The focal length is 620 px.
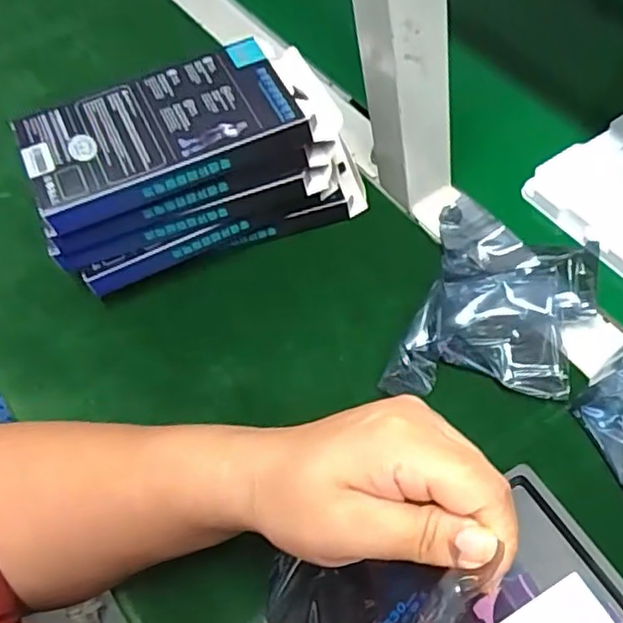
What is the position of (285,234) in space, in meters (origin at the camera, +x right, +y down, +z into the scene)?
(-0.013, -0.050, 0.493)

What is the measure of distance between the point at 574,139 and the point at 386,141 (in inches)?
5.75

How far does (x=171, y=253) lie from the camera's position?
0.462 m

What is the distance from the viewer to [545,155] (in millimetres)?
482

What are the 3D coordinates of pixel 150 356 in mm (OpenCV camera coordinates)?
(-101, 36, 445)

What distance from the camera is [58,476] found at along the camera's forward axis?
11.81 inches

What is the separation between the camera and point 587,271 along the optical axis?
1.390 ft

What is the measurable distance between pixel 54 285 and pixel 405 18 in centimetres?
29.6

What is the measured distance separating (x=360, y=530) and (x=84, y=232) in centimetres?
29.9

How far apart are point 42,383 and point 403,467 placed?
1.057 feet

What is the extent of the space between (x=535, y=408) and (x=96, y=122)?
0.328 m

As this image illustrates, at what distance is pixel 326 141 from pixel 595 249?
0.647 ft

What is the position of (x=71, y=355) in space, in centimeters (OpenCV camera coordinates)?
(-15.3, 3.6, 45.8)

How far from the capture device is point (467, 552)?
0.645 ft

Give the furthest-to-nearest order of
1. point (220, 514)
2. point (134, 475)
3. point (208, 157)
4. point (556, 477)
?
point (208, 157) > point (556, 477) > point (134, 475) > point (220, 514)

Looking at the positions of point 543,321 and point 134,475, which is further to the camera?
point 543,321

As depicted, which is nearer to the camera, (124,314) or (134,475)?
(134,475)

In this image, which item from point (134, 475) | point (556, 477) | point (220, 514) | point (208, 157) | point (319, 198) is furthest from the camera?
point (319, 198)

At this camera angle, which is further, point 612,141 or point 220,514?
point 612,141

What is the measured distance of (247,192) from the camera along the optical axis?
1.471 feet

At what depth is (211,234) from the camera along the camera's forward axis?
18.29 inches

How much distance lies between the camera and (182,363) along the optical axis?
0.440 meters

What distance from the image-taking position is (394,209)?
0.488 meters
